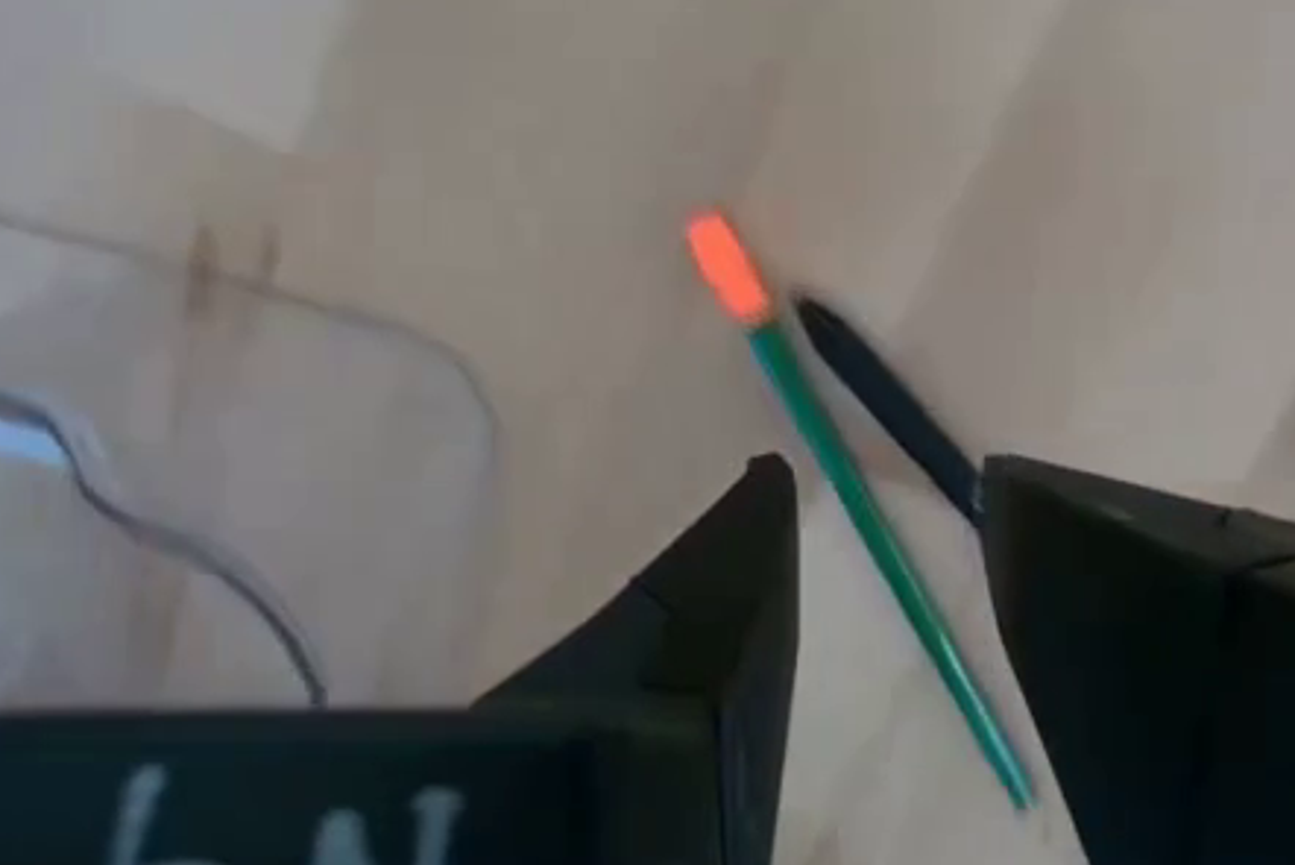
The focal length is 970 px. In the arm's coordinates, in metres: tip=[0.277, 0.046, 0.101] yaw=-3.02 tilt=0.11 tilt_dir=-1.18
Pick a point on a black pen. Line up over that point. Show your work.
Black pen: at (883, 411)
Spot straight below the gripper: (858, 301)
Offset right in the picture ~ 0.006 m
Offset up in the picture ~ -0.025 m
Picture right, in the arm's axes = (cos(yaw), sin(yaw)) = (cos(-3.02), sin(-3.02)) = (-0.993, -0.121)
Picture up, in the arm's axes = (-sin(yaw), cos(yaw)) = (0.121, -0.993)
Move = offset right * picture right + offset up * picture up = 0.006 * (-0.993, -0.121) + (-0.025) * (0.121, -0.993) = (-0.009, 0.024) m
New position = tip + move = (0.277, 0.046) + (-0.009, 0.024) = (0.268, 0.070) m
Distance to move = sqrt((-0.009)**2 + 0.024**2) = 0.026 m
Lined up before the move (within 0.02 m)? 0.026 >= 0.02, so no
